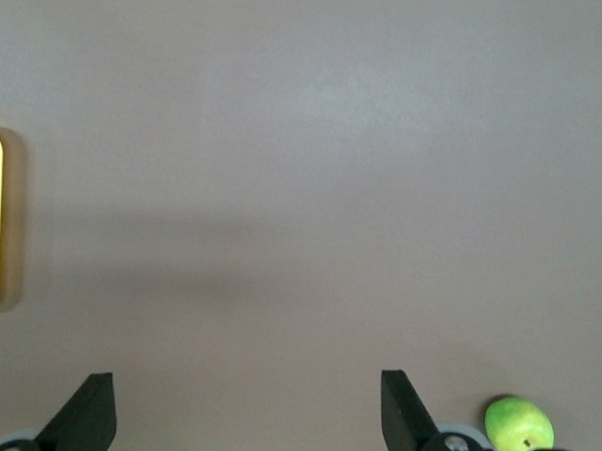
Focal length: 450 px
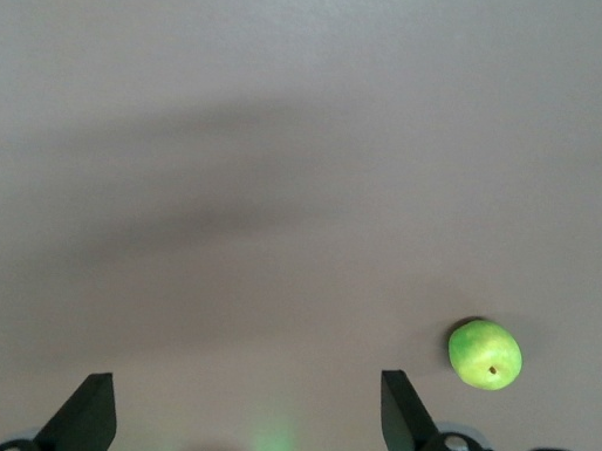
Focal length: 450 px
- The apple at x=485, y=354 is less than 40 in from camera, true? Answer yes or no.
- yes
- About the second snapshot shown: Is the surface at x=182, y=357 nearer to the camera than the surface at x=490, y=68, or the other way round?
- It's the surface at x=490, y=68.
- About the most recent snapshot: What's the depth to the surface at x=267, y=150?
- Roughly 20.0 in.
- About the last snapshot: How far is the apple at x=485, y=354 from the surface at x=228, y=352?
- roughly 12.6 in
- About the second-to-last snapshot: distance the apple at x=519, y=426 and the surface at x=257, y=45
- Approximately 24.2 in.
